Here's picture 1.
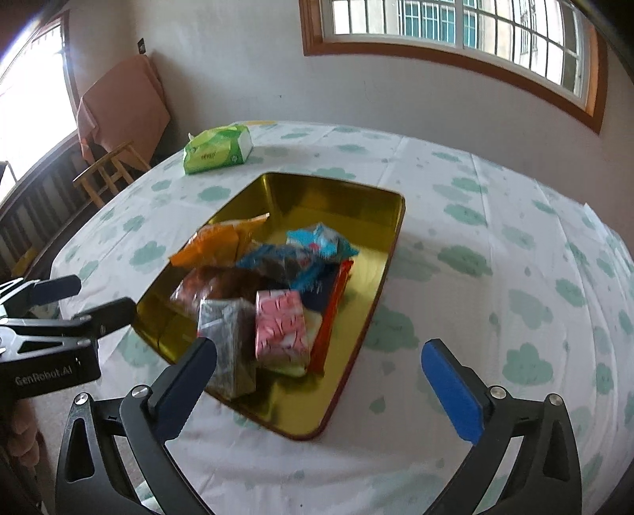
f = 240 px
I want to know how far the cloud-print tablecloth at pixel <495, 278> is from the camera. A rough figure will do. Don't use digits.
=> twenty-two centimetres
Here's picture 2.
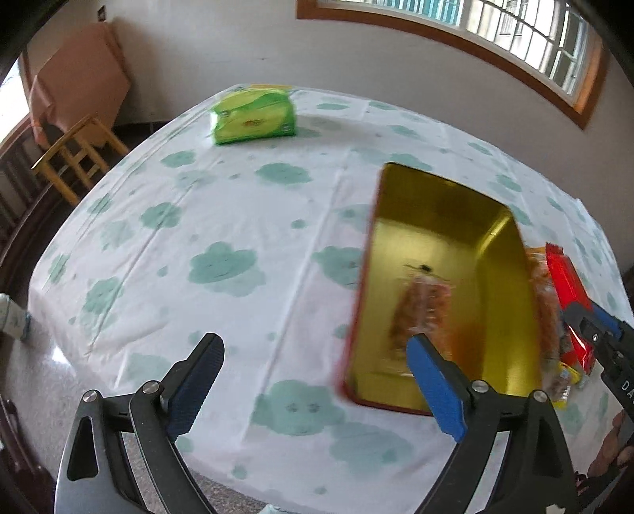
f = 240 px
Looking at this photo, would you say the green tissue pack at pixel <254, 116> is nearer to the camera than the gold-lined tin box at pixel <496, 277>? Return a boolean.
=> false
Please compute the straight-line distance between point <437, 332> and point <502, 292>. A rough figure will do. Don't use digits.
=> thirteen centimetres
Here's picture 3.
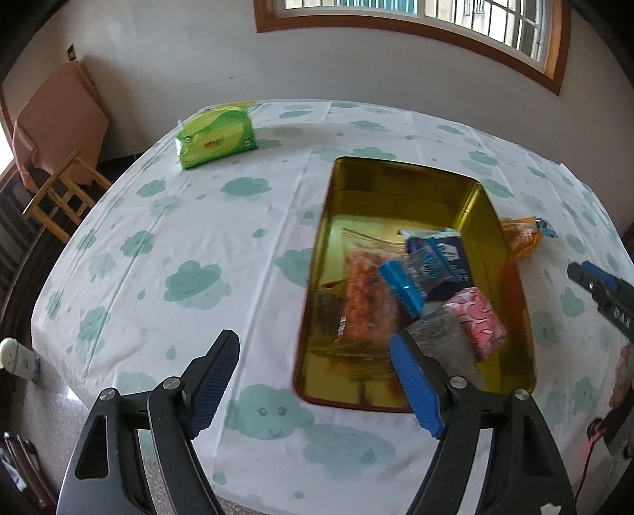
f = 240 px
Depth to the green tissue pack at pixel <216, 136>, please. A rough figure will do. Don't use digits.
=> thirty-two centimetres
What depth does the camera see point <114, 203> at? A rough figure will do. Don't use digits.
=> thirty-two centimetres
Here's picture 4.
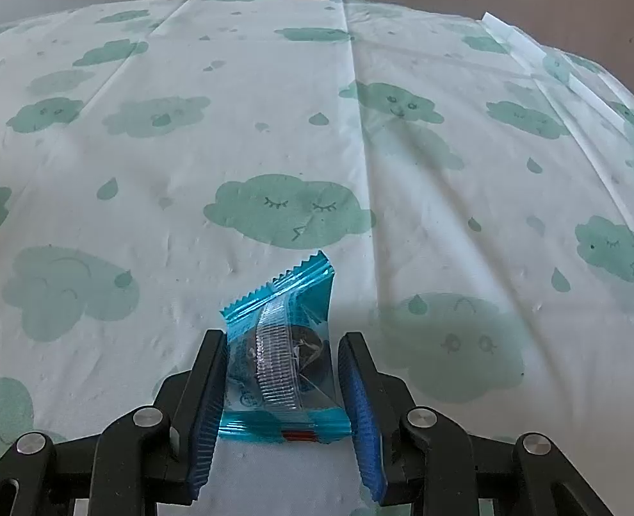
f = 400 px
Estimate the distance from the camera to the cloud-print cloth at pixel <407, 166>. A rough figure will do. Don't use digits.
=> twenty centimetres
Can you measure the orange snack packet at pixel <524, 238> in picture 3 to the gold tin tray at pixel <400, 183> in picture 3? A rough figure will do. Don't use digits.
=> seventeen centimetres
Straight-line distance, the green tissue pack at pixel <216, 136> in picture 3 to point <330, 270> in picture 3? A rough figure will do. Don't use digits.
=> twenty-nine centimetres
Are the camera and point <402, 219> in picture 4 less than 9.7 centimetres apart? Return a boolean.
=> false
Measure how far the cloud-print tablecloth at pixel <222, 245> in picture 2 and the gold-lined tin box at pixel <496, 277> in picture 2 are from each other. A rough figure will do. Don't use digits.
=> thirty centimetres
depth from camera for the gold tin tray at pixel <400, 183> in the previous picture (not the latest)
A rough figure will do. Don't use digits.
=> twenty-six centimetres
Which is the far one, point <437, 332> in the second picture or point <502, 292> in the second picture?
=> point <502, 292> in the second picture
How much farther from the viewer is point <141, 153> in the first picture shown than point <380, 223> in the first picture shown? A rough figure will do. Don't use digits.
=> one hundred twenty-six centimetres
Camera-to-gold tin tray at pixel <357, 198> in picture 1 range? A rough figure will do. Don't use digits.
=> twenty-six centimetres
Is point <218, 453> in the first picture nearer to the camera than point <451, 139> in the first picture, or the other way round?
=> point <218, 453> in the first picture
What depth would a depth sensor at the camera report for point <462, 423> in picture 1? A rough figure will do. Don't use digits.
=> six centimetres
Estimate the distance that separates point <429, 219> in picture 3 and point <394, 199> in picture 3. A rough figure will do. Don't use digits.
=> five centimetres
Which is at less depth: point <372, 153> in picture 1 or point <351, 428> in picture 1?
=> point <351, 428> in picture 1
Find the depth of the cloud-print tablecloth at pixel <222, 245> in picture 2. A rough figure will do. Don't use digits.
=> twenty-three centimetres
